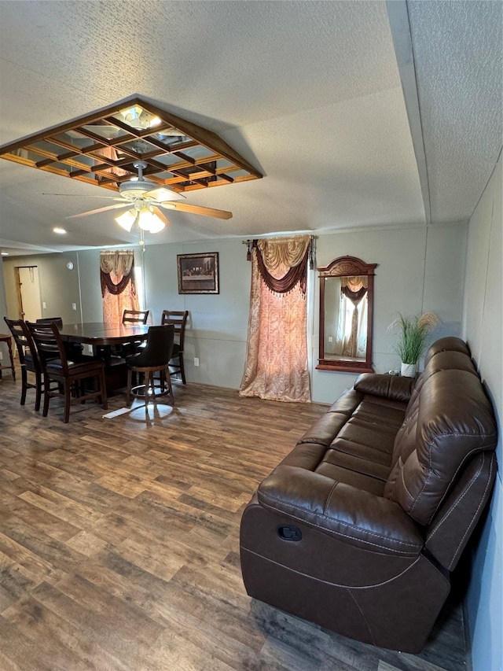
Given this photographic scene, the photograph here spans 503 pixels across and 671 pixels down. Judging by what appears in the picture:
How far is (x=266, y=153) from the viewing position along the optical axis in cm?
239

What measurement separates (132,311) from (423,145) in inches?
186

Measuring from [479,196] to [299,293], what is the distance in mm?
2157

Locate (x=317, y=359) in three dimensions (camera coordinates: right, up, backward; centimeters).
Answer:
(83, -31, -426)

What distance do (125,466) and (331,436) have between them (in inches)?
68.6

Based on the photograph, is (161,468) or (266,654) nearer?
(266,654)

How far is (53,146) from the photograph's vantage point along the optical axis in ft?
9.52

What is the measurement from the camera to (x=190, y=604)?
158 centimetres

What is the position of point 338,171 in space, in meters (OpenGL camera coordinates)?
(0.65, 1.23, -2.53)

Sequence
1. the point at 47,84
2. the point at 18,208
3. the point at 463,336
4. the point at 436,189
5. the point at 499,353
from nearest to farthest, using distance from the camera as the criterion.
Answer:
the point at 499,353 < the point at 47,84 < the point at 436,189 < the point at 463,336 < the point at 18,208

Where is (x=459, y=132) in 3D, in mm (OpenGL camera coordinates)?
(943, 920, -1526)

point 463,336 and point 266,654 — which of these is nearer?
point 266,654

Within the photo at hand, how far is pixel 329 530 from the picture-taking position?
4.20 feet

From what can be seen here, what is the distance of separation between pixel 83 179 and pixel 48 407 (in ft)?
8.51

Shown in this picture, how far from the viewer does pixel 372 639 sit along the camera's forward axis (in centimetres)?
133

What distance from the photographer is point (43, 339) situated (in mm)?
3637

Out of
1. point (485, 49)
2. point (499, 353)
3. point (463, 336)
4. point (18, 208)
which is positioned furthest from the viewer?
point (18, 208)

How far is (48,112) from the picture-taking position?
1971 mm

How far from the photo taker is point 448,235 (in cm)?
344

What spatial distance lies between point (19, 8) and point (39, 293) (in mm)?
6889

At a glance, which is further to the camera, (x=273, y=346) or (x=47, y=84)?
(x=273, y=346)

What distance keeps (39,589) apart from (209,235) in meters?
3.97

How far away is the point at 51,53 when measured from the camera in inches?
57.9
